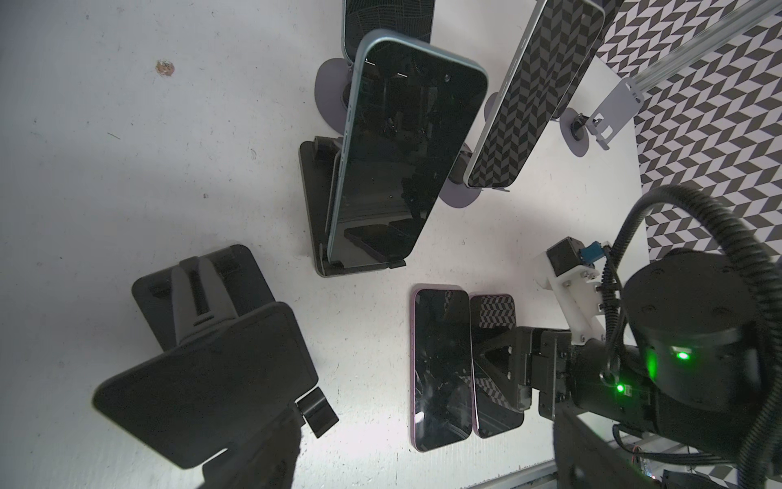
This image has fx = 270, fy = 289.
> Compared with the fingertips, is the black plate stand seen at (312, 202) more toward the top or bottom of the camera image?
top
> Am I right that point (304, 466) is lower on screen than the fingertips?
yes
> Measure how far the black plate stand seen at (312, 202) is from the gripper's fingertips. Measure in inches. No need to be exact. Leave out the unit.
8
